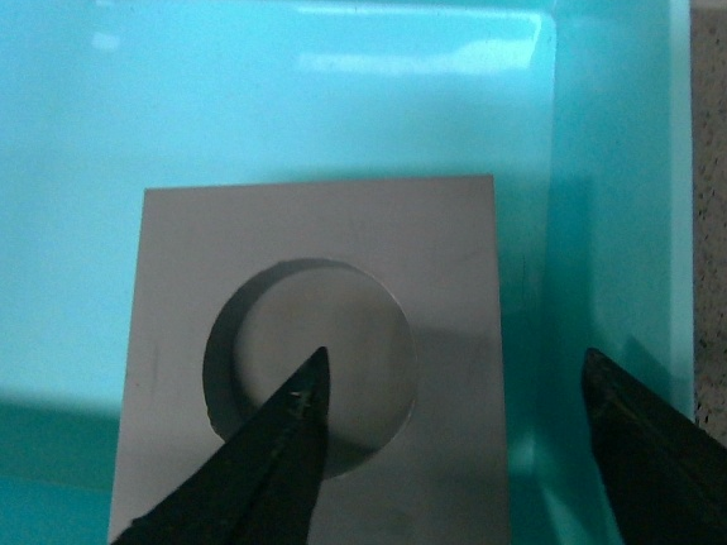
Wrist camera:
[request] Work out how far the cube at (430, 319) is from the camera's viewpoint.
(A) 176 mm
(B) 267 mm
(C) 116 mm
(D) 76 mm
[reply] (C)
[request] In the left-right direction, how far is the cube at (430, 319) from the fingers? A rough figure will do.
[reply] 2 mm left.
